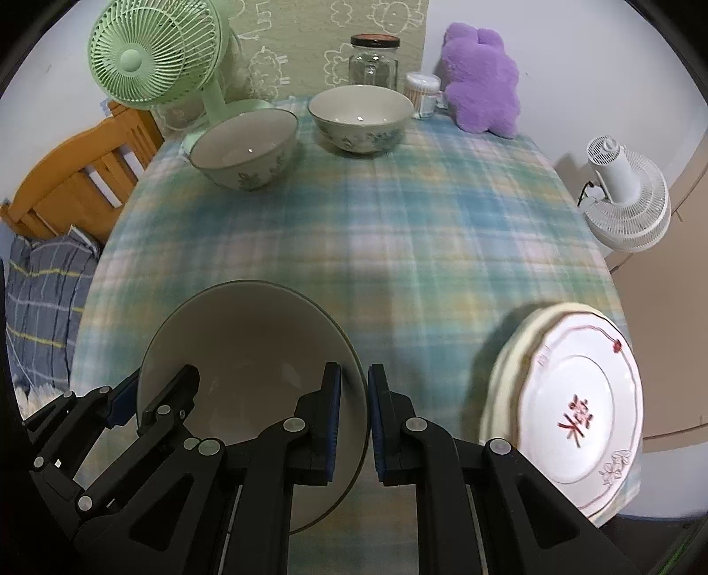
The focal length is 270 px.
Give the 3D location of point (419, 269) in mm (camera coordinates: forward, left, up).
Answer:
(246, -62, 31)

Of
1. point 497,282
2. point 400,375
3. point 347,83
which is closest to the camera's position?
point 400,375

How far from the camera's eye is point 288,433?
0.07m

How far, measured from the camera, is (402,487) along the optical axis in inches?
6.66

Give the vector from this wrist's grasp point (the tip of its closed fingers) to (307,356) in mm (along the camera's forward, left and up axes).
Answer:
(7, 24, 9)

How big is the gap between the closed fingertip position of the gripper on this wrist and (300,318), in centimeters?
3.9

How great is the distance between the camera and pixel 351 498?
0.17 meters

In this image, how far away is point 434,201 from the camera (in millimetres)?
283

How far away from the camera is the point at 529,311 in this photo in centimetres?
22.7

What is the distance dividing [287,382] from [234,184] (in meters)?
0.21

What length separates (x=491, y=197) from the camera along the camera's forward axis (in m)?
0.29

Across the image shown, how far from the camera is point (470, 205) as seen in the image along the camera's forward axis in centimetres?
28.2

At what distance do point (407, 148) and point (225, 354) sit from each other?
0.34 m

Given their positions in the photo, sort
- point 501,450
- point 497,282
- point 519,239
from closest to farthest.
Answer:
1. point 501,450
2. point 497,282
3. point 519,239

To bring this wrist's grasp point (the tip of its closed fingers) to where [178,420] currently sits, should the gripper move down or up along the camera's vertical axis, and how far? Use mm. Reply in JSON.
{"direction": "down", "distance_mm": 18}

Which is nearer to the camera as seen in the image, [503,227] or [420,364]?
[420,364]

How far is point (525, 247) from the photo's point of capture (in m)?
0.26

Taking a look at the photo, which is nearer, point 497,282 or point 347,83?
point 497,282

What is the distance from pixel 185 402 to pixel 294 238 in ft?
0.62

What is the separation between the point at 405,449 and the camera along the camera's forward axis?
7.1 centimetres

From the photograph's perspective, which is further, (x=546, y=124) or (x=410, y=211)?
(x=546, y=124)

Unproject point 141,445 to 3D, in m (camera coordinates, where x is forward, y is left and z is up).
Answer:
(0.071, 0.082, -0.055)

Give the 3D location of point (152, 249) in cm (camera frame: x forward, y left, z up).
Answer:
(26.1, 24.2, 6.5)

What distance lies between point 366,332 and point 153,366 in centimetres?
15.9

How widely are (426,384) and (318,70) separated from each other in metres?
0.53

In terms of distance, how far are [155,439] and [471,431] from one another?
8.23 inches

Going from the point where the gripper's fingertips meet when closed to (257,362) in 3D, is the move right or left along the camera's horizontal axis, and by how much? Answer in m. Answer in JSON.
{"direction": "left", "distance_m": 0.056}
